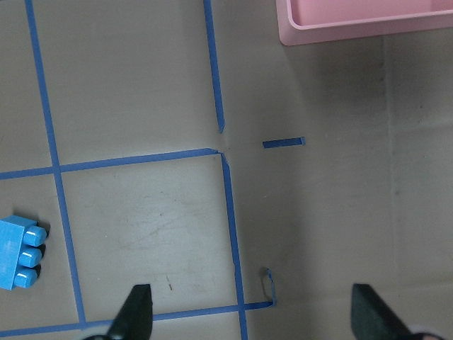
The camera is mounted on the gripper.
[request] How far is the blue brick from where the fingertips are (cm)? Number only.
[reply] 41.6
